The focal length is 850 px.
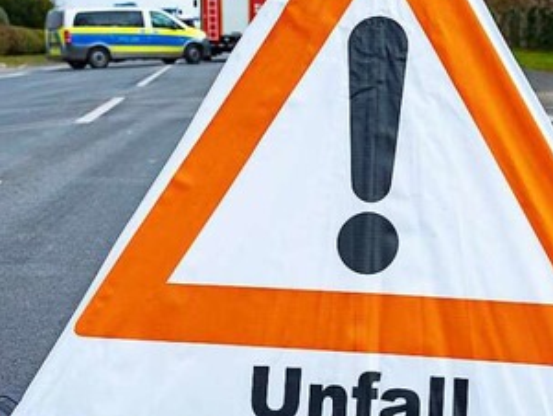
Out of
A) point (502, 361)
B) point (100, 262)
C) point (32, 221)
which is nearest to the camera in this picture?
point (502, 361)

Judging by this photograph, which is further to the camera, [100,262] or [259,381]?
[100,262]

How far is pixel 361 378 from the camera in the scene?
1.90 meters

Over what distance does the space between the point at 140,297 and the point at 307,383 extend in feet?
1.37

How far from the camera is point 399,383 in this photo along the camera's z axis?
6.17 feet

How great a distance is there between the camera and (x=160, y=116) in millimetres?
12397

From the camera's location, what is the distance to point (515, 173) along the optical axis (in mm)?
1835

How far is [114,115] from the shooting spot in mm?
12878

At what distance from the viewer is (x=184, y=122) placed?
453 inches

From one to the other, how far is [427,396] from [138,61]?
38.3m

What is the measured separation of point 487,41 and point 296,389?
35.1 inches

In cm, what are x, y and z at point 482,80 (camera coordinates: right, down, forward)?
(46, -29, 187)

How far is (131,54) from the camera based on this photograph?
3563cm

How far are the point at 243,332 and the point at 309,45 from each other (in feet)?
2.20

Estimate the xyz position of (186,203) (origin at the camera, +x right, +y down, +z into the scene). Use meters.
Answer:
(-0.20, -0.01, 1.96)

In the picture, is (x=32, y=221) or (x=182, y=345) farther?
(x=32, y=221)

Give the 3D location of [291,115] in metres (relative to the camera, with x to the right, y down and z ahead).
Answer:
(0.03, -0.21, 1.96)

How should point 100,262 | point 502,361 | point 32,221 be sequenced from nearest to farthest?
1. point 502,361
2. point 100,262
3. point 32,221

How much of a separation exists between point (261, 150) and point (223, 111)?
124 mm

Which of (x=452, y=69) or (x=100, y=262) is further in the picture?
(x=100, y=262)

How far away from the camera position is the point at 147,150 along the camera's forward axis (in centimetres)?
908

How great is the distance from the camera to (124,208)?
6.18 m

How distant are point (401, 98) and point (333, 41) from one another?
205 mm
